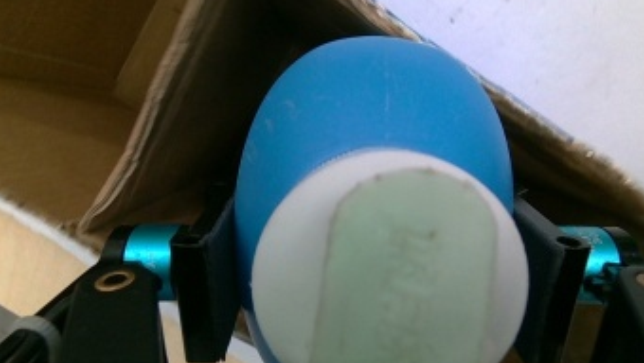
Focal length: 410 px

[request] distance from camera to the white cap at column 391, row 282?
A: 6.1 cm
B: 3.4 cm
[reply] A
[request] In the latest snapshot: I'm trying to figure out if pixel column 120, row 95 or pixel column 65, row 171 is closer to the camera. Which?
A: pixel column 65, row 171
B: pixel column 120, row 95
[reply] A
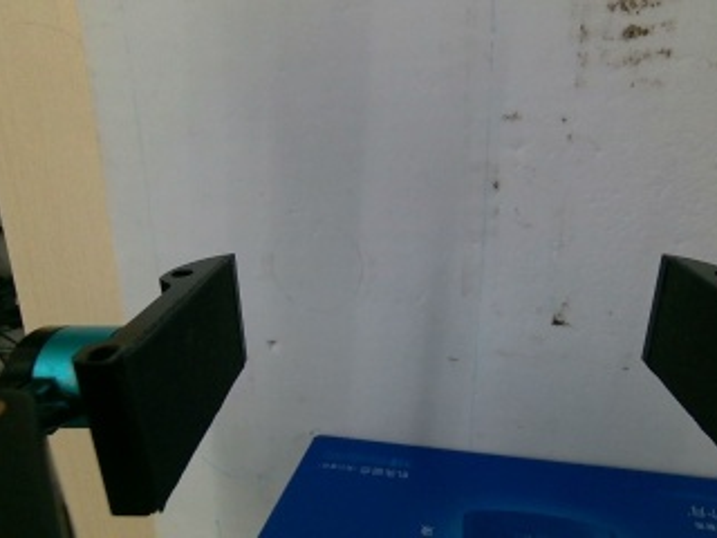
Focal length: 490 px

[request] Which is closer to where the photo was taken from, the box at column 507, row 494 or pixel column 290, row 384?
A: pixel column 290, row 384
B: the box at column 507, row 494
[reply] B
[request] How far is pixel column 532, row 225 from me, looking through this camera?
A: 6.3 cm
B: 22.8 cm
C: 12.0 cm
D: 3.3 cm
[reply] B
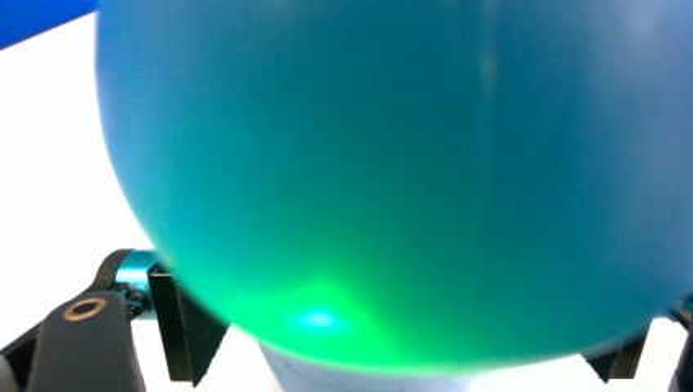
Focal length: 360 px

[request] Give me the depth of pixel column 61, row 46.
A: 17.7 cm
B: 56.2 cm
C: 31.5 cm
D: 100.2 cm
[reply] C
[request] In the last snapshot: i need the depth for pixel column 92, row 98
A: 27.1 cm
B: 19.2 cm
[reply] A
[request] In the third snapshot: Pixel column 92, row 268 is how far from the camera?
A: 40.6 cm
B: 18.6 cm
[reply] B
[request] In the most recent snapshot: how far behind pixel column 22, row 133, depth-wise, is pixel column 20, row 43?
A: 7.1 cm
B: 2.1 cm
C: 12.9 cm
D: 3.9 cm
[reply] A
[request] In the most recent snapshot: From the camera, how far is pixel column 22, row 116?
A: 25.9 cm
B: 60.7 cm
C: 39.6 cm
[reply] A
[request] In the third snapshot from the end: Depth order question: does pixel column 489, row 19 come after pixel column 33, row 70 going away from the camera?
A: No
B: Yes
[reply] B
